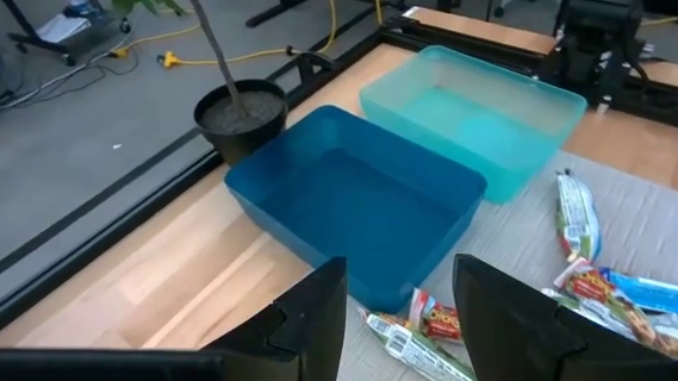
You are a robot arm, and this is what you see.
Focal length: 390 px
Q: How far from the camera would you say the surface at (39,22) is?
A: 3.14 m
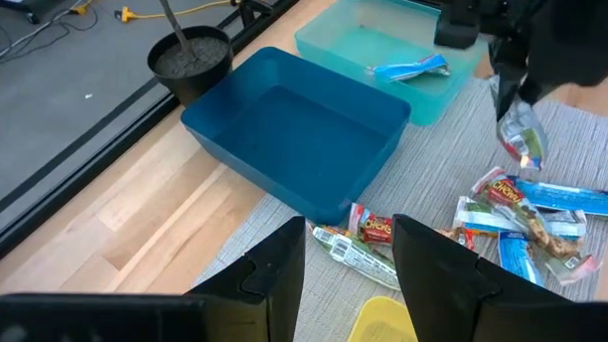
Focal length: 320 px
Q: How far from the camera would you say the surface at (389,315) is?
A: 0.31 m
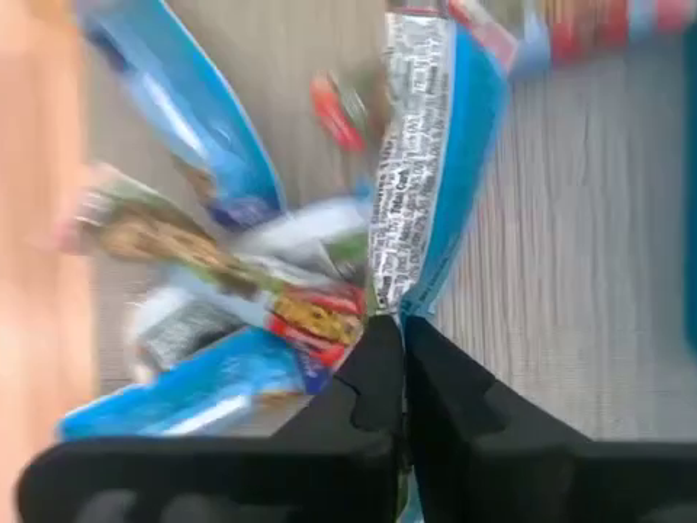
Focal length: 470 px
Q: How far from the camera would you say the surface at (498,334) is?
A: 0.19 m
